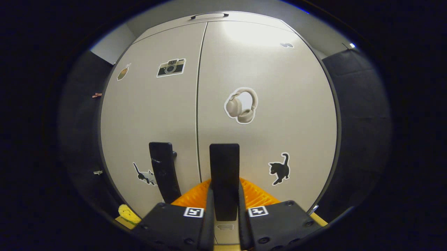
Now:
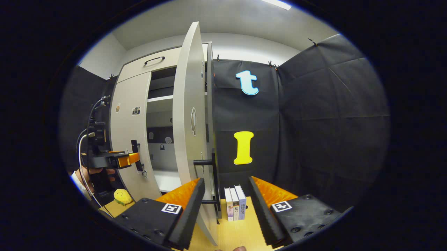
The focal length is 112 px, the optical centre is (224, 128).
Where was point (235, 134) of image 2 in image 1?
hidden
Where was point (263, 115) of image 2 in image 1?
hidden
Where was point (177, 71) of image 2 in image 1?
moved
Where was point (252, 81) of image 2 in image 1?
hidden
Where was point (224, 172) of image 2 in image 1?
hidden
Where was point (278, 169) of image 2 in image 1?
hidden
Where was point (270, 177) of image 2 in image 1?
hidden
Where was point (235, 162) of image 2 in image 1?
hidden
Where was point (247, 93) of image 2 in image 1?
hidden
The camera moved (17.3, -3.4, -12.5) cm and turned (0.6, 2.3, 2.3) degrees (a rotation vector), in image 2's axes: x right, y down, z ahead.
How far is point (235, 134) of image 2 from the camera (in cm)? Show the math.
Same point in image 1: hidden, so can't triangulate
Depth by eye: about 84.9 cm
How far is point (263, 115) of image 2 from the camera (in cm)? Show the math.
Same point in image 1: hidden, so can't triangulate
Depth by eye: about 89.3 cm
